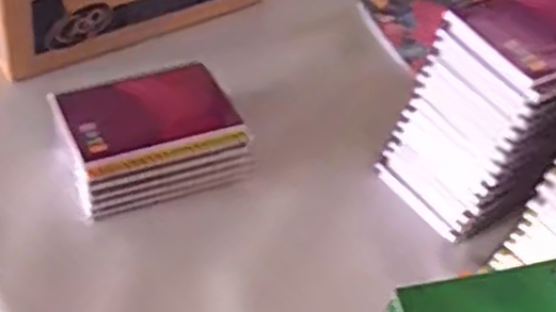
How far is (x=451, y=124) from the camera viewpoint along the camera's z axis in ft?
1.886

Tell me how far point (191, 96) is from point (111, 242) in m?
0.143

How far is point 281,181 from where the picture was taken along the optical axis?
611mm

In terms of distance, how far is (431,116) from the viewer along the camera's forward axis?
58.7 centimetres

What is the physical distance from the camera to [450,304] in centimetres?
37.8

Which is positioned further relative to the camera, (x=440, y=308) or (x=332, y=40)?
(x=332, y=40)

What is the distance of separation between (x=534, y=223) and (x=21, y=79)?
1.360 feet

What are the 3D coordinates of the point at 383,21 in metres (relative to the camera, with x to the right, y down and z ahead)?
(0.097, -0.129, 0.744)

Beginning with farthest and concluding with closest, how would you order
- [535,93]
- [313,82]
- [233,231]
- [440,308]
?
[313,82] → [233,231] → [535,93] → [440,308]

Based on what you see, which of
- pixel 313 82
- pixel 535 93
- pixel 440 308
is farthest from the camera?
pixel 313 82

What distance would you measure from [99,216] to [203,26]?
24.2 centimetres

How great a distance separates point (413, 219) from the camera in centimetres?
61.0

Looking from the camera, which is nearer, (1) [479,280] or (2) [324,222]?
(1) [479,280]

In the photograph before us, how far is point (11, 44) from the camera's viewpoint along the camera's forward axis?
608mm

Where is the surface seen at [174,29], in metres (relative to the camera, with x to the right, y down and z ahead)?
(-0.098, -0.119, 0.700)

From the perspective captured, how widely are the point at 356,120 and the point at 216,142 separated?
15.9cm

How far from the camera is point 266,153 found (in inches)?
24.63

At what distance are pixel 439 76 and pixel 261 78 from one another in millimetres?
178

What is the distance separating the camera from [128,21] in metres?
0.668

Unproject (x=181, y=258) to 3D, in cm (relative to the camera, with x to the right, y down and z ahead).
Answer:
(-7.0, 7.4, 54.1)

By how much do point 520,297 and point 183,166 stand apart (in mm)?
268

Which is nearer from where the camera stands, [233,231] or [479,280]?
[479,280]

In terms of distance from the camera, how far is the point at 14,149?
1.950ft
